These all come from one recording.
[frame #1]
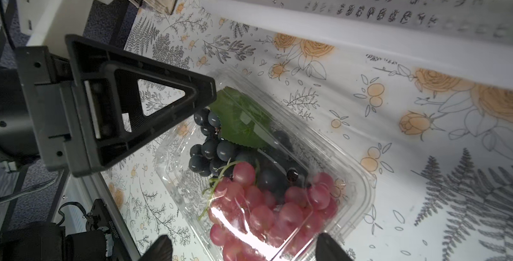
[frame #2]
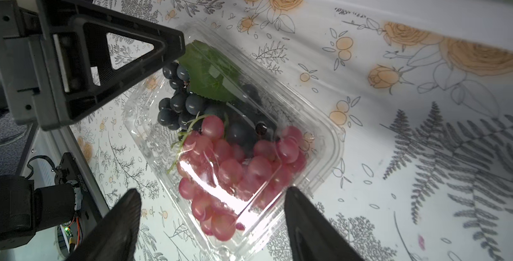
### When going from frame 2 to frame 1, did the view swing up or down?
up

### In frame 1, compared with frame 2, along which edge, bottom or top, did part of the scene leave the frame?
bottom

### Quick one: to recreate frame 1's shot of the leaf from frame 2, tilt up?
yes

